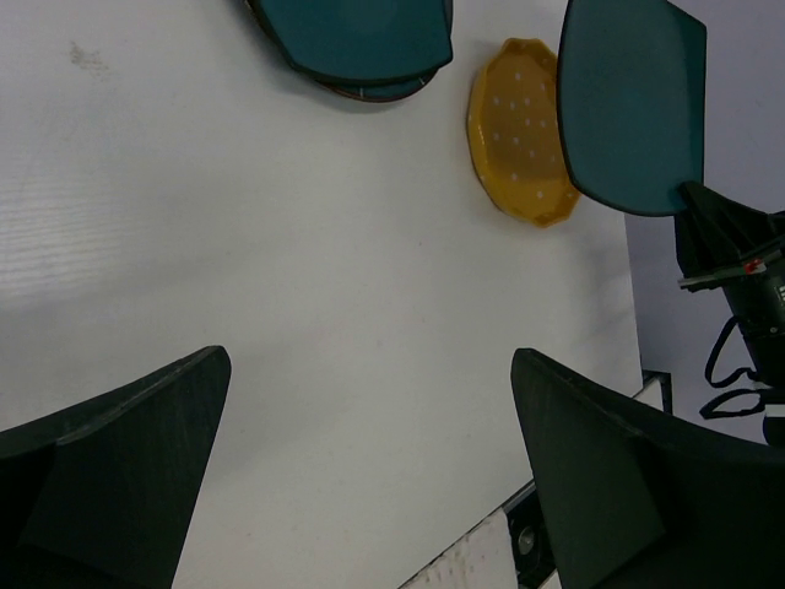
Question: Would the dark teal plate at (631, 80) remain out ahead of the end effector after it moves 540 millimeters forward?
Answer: no

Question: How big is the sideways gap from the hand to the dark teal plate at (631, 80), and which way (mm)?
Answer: right by 201 millimeters

